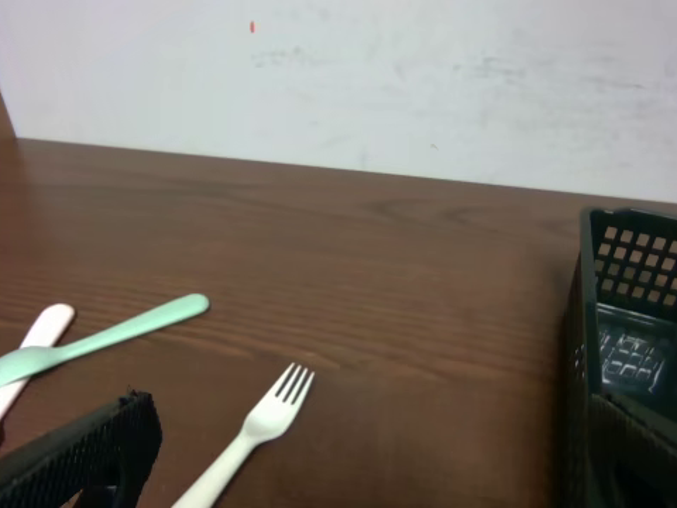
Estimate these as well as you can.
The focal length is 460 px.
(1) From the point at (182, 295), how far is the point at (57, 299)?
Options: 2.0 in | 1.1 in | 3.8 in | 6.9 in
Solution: 3.8 in
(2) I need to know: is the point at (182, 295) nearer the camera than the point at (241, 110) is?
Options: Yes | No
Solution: Yes
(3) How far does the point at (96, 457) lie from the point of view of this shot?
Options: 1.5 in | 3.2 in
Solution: 3.2 in
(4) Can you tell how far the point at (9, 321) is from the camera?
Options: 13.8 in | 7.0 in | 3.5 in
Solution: 13.8 in
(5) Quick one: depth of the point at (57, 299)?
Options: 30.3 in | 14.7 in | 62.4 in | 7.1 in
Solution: 14.7 in
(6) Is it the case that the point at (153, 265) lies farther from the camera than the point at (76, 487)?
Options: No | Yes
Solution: Yes
